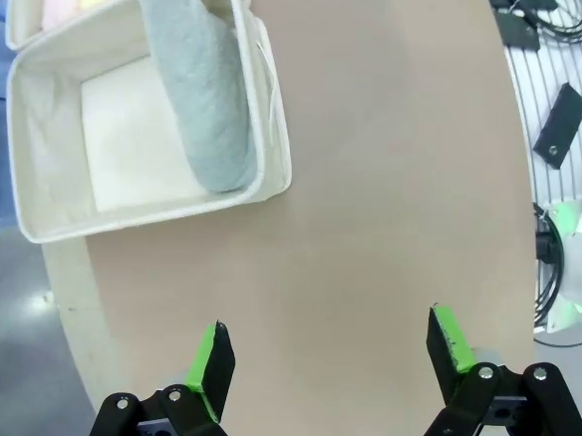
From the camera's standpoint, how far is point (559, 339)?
1.739 feet

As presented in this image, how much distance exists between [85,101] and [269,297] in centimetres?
36.7

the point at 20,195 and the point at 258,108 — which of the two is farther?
the point at 20,195

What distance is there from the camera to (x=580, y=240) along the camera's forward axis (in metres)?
0.46

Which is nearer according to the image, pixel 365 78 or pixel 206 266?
pixel 365 78

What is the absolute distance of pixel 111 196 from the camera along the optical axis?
17.22 inches

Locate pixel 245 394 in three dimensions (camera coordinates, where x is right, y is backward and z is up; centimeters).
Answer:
(-6.2, -45.4, -24.3)

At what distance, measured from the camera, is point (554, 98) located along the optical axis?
0.49m

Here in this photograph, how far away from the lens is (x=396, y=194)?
0.40 meters

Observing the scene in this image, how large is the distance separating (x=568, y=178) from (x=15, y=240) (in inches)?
87.65

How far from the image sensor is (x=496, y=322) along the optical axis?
403 mm

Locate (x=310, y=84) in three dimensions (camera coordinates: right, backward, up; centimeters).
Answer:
(2.2, -39.9, 15.5)

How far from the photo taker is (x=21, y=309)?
1.58 meters

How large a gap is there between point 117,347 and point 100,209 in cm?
20.6

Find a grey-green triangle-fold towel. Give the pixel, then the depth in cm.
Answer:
(200, 99), 30.9 cm

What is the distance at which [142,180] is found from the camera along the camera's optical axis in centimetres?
43.1

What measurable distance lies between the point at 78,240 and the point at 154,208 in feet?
4.54

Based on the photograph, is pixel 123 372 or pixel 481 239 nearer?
pixel 481 239
